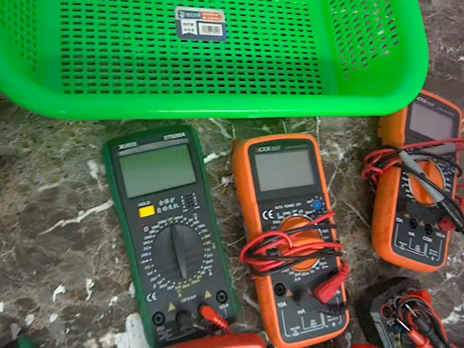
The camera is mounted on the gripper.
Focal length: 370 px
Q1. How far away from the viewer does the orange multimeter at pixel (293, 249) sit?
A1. Approx. 31.0 cm

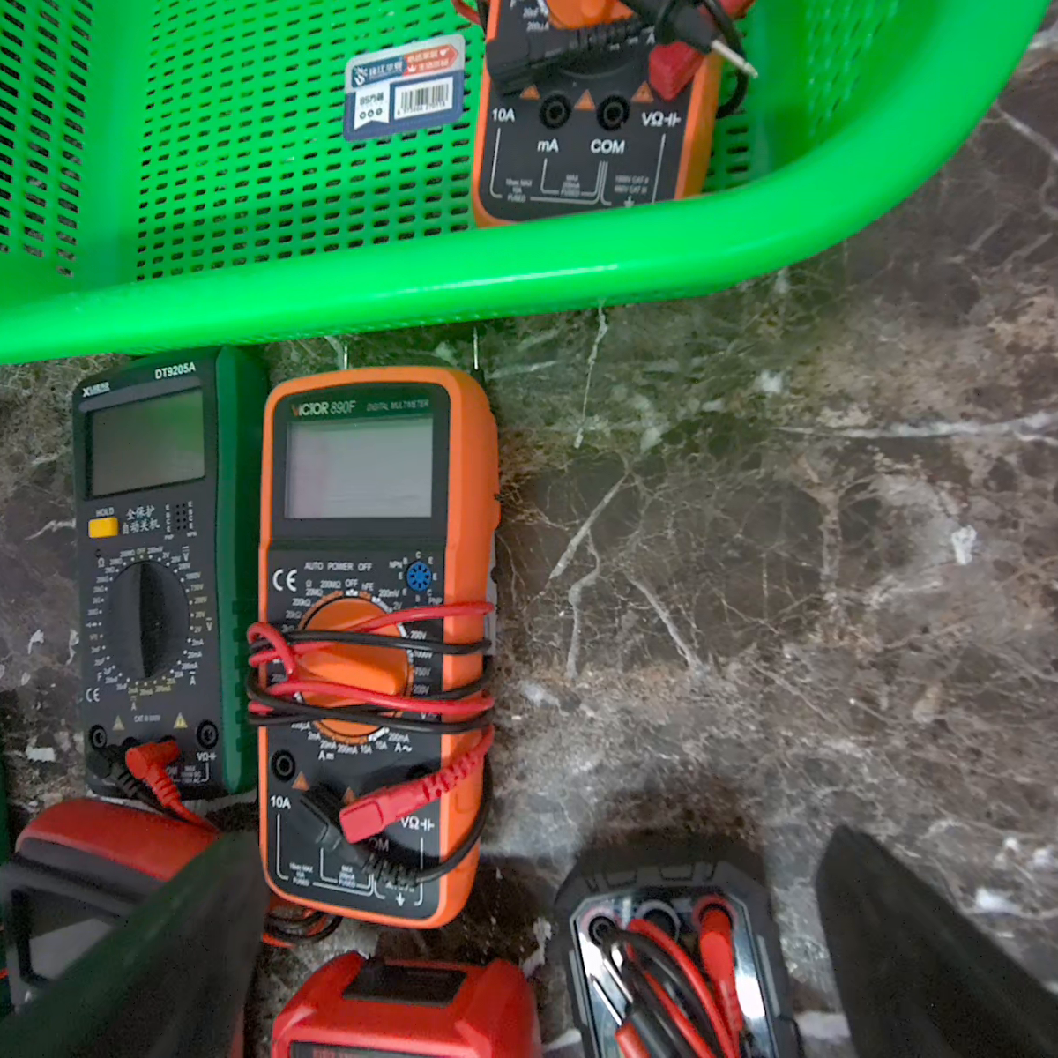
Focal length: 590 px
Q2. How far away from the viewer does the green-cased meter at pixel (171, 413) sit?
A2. Approx. 24.6 cm

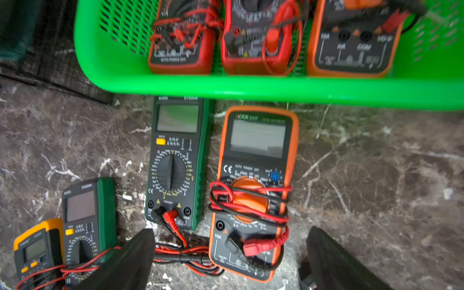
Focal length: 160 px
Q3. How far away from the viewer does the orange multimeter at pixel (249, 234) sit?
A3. Approx. 17.0 cm

